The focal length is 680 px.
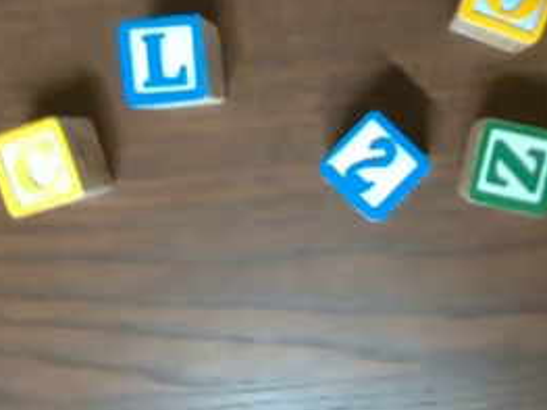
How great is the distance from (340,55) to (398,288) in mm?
96

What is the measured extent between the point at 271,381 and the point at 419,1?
0.165 metres

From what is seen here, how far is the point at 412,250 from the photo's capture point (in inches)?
10.57

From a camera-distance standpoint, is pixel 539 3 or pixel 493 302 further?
pixel 493 302

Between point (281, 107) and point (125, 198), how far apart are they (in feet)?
0.245

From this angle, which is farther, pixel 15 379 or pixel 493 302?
pixel 15 379

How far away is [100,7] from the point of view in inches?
10.93

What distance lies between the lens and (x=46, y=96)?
28.5cm

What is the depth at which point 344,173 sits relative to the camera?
239 millimetres

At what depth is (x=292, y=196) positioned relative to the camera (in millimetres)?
274

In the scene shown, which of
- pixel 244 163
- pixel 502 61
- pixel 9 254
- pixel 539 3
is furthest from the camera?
pixel 9 254

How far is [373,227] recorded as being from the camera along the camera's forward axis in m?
0.270

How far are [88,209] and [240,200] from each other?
0.064 metres

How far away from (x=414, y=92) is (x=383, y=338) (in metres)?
0.100

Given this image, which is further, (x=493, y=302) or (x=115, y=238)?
(x=115, y=238)

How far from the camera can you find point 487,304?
10.47 inches

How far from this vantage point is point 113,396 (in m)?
0.296

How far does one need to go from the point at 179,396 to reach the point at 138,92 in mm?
129

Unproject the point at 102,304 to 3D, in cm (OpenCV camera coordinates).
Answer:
(-7.1, 4.2, 29.2)

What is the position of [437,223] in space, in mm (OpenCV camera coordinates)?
(66, 8, 266)

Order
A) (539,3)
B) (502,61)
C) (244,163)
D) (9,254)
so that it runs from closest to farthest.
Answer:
(539,3)
(502,61)
(244,163)
(9,254)

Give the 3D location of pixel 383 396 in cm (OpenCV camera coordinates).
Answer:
(4.6, 8.0, 27.7)

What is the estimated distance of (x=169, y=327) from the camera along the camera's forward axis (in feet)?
0.946
